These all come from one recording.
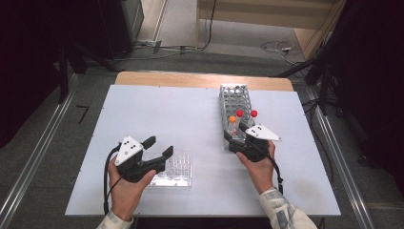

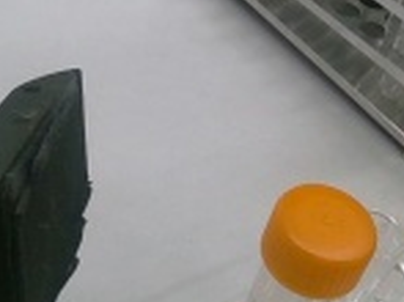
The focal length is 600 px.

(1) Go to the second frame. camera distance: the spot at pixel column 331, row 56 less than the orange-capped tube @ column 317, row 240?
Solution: No
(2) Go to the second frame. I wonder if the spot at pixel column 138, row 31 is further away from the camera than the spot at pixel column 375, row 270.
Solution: Yes
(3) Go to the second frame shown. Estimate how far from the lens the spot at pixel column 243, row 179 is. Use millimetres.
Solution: 292 mm
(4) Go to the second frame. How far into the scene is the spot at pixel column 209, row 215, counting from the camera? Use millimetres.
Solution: 272 mm
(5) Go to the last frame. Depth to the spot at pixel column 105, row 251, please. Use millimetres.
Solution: 249 mm
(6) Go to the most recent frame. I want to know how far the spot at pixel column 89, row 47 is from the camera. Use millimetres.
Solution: 344 mm
